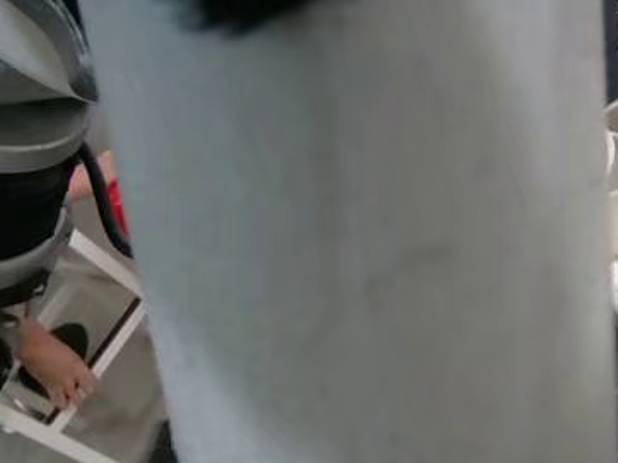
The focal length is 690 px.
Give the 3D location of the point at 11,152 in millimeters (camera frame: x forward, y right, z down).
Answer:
(200, -79, -21)

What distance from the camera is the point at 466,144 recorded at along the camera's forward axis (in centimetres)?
5.5

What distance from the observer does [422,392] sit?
0.058 meters

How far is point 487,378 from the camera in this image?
0.058 m

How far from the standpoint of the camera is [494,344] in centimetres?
5.8

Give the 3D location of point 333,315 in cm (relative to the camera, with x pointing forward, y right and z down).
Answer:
(5.8, 0.2, 0.7)

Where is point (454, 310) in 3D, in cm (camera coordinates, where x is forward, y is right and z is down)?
(5.6, 1.2, 0.7)

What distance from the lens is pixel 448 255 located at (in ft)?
0.183

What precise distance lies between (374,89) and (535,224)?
1.8 cm

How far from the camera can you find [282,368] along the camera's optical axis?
6.0 cm

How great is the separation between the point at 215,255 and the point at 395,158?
18 mm

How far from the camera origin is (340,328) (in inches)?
2.27

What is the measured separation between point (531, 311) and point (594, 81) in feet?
0.072

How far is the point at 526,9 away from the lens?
5.4 centimetres

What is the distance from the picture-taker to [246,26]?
0.178 ft

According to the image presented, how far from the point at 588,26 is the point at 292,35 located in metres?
0.026

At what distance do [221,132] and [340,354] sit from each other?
0.81 inches

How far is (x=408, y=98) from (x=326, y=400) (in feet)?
0.086
